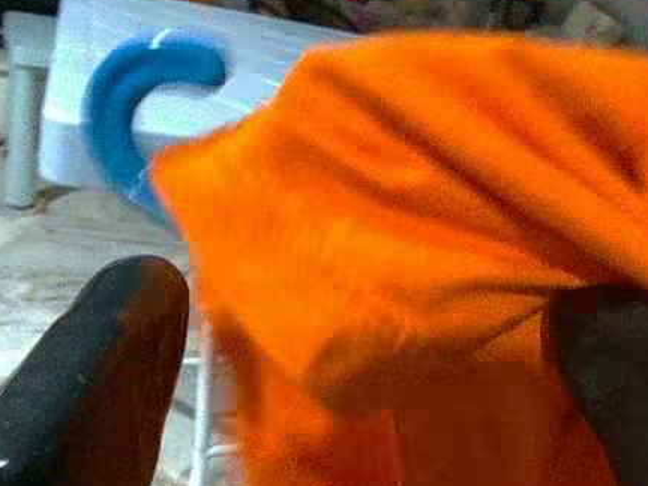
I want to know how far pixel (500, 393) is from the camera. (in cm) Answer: 9.4 cm
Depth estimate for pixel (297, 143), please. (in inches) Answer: 3.5 in
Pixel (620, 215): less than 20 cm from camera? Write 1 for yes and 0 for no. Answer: 1
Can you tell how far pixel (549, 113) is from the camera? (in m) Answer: 0.085 m
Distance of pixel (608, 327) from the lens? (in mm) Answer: 82 mm
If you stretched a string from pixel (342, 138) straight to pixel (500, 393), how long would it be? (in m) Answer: 0.047 m
